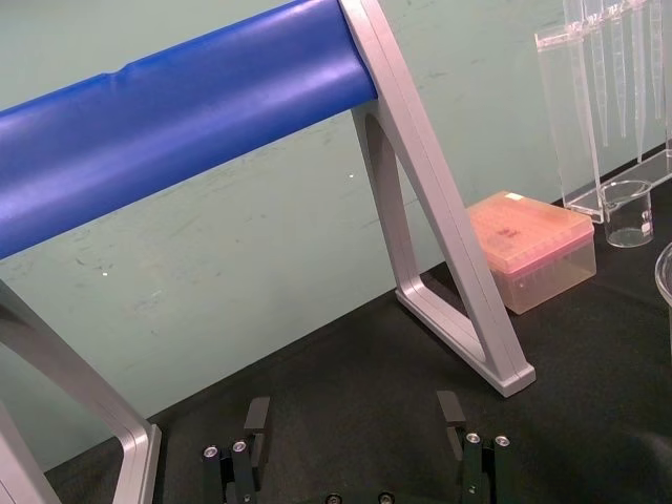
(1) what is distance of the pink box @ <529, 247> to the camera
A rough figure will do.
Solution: Looks like 30 centimeters.
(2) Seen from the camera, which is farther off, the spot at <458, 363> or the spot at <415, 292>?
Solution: Probably the spot at <415, 292>.
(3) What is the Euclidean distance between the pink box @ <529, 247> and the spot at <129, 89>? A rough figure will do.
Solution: It's about 27 centimeters.
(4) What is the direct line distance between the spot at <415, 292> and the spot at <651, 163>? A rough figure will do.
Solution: roughly 21 centimeters
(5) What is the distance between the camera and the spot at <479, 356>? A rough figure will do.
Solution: The camera is 29 centimeters from the spot at <479, 356>.
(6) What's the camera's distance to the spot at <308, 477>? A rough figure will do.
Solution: Maybe 28 centimeters.
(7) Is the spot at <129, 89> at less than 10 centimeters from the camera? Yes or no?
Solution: No
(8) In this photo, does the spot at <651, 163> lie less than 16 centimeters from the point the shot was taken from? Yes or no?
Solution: No
